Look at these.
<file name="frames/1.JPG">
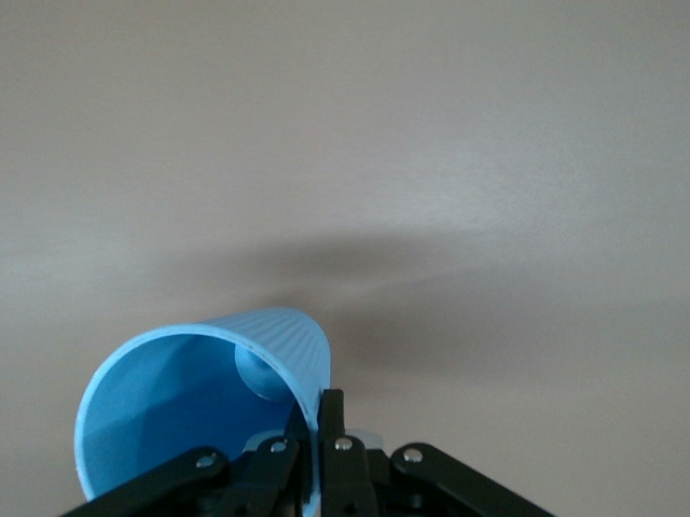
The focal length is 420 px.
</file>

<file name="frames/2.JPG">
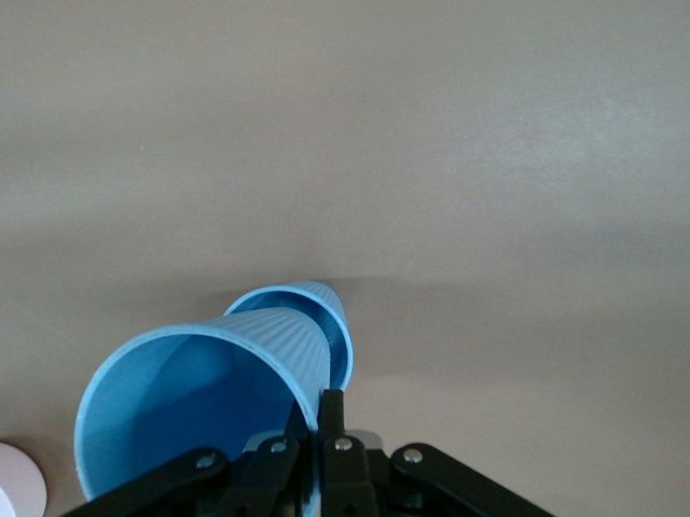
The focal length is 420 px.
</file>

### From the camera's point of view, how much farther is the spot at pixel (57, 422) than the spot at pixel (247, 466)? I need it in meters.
~0.276 m.

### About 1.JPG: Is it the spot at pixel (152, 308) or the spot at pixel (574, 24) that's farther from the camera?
The spot at pixel (152, 308).

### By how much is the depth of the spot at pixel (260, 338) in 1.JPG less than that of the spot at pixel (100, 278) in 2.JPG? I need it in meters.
0.204 m.

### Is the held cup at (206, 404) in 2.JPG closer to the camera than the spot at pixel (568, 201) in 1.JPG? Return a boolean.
True

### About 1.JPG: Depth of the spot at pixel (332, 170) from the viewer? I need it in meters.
~0.296 m.

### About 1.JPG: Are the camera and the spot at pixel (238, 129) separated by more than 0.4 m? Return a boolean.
False

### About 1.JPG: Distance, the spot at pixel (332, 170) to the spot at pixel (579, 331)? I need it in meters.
~0.203 m.

